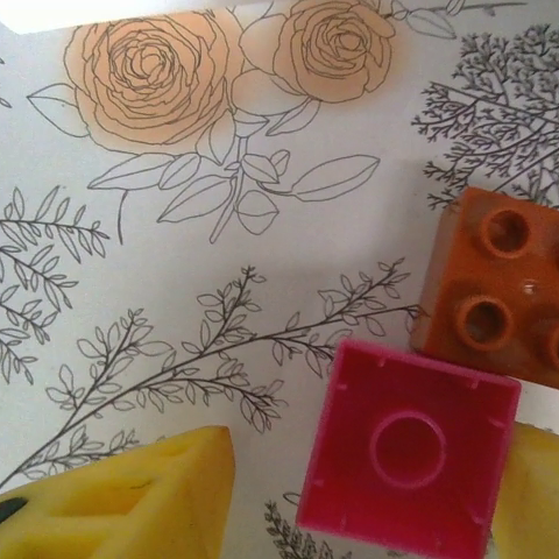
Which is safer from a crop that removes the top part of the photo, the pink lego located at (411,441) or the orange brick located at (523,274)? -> the pink lego
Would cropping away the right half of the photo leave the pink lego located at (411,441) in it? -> no
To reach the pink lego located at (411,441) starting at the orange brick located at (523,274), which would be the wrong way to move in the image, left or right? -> right
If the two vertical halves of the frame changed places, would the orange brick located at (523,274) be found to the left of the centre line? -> yes
